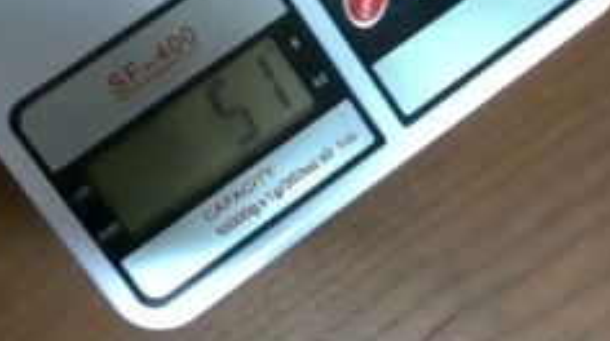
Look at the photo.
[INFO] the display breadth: 2.0 centimeters
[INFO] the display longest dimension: 5.1 centimeters
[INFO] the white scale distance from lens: 19.2 centimeters
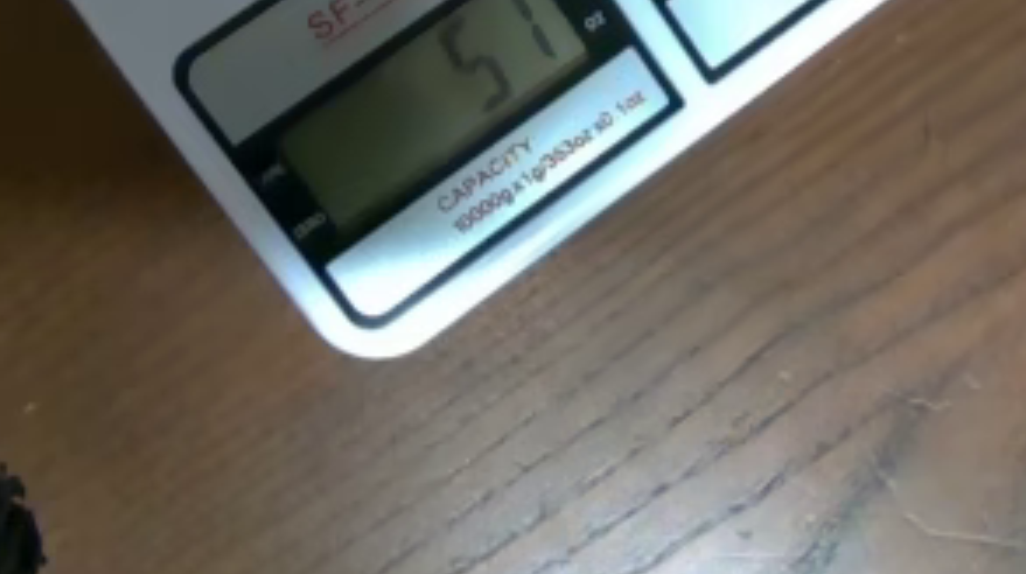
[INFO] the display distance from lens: 19.4 centimeters
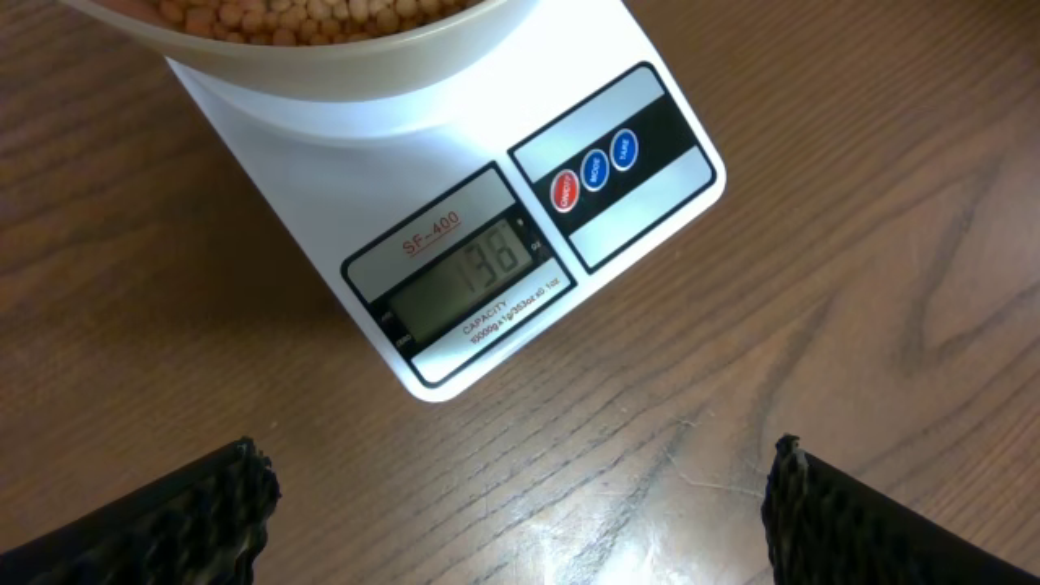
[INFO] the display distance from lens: 19.3 centimeters
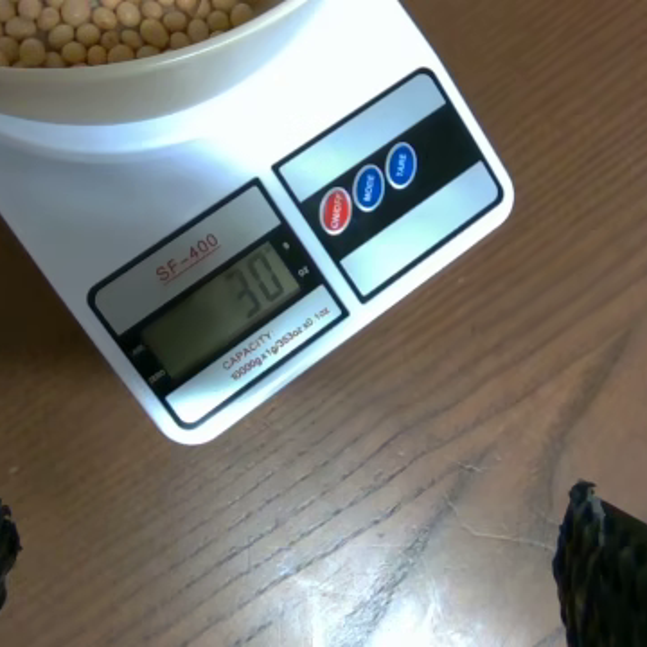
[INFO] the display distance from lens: 19.2 centimeters
